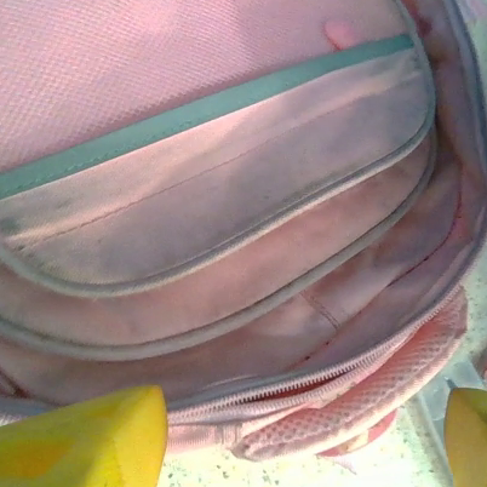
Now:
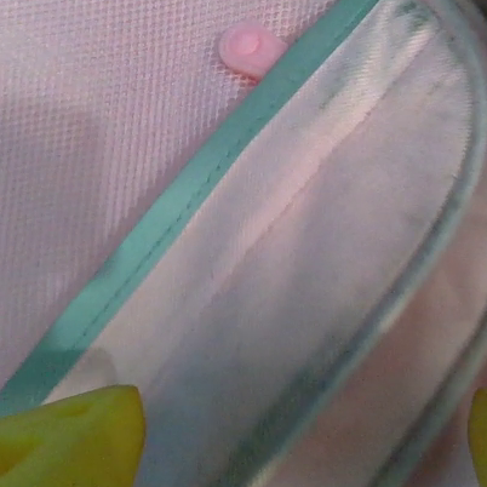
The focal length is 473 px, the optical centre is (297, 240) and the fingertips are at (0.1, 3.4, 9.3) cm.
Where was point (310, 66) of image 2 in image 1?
[367, 56]
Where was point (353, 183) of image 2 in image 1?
[370, 116]
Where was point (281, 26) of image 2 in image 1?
[357, 35]
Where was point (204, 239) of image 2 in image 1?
[296, 101]
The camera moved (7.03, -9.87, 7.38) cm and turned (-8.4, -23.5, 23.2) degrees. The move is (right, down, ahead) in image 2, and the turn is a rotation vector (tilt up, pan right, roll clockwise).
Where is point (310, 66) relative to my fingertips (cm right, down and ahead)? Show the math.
In image 1: (367, 56)
Lens distortion: small
With the camera's turn undone = (367, 56) rotated by (8.4, 23.5, -23.2) degrees = (482, -119)
Parallax in y = -119 - 66 = -185 px
Pixels from centre = -119 - 240 = -359 px
Depth = (focal length × move down - pixels from centre × move ahead) / parallax = (473 × (-9.87) - (-359) × 7.38) / (-185) = (-4668.51 - (-2649.42)) / (-185) = -2019.09 / (-185) = 10.9 cm
Right of the camera = (x - centre x) × depth / focal length = (310 - 297) × 10.9 / 473 = 0.3 cm
Down from the camera = (y - centre y) × depth / focal length = (66 - 240) × 10.9 / 473 = -4.0 cm
From the fingertips = (right, down, depth) - fingertips = (0.3, -4.0, 10.9) - (0.1, 3.4, 9.3) = (0.2, -7.4, 1.6) cm
Is that point where the fingertips would close? no
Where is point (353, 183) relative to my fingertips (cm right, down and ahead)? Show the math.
In image 1: (370, 116)
Lens distortion: small
With the camera's turn undone = (370, 116) rotated by (8.4, 23.5, -23.2) degrees = (514, -52)
Parallax in y = -52 - 183 = -235 px
Pixels from centre = -52 - 240 = -292 px
Depth = (focal length × move down - pixels from centre × move ahead) / parallax = (473 × (-9.87) - (-292) × 7.38) / (-235) = (-4668.51 - (-2154.96)) / (-235) = -2513.55 / (-235) = 10.7 cm
Right of the camera = (x - centre x) × depth / focal length = (353 - 297) × 10.7 / 473 = 1.3 cm
Down from the camera = (y - centre y) × depth / focal length = (183 - 240) × 10.7 / 473 = -1.3 cm
From the fingertips = (right, down, depth) - fingertips = (1.3, -1.3, 10.7) - (0.1, 3.4, 9.3) = (1.2, -4.7, 1.4) cm
Is that point where the fingertips would close? no
